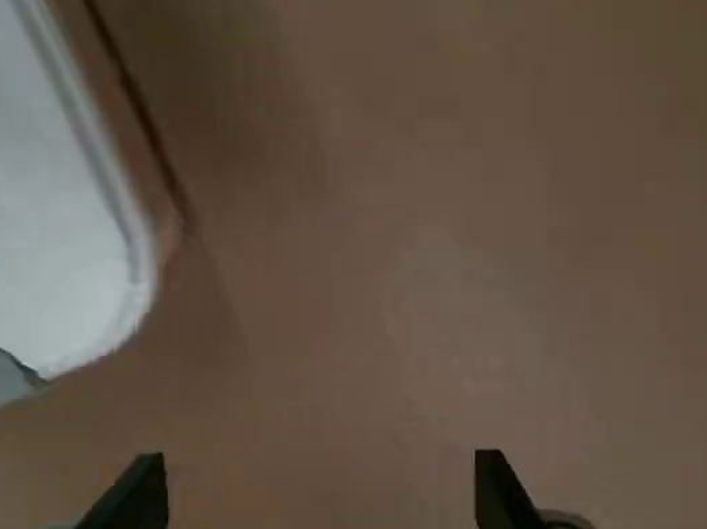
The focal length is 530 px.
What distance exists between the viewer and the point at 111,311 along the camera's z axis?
0.720 feet

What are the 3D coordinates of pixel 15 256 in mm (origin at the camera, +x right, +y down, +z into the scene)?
(-149, -4, 230)

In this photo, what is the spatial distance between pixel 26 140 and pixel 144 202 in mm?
56

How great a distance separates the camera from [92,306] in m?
0.221

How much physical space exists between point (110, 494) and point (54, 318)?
5.36 inches

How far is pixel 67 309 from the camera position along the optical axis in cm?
22.5

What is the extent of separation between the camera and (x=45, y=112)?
0.213 metres

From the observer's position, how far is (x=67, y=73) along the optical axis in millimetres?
209

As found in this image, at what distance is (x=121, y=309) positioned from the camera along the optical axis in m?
0.218

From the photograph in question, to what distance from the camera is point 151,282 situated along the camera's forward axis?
0.219 metres

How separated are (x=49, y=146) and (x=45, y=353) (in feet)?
0.296

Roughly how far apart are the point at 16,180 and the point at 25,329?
0.066 m

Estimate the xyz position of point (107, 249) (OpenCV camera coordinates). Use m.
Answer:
(-0.101, -0.006, 0.216)

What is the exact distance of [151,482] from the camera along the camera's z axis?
0.130 meters

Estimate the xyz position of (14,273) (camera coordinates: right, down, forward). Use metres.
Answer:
(-0.150, 0.004, 0.231)

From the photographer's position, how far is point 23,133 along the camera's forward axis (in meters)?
0.218
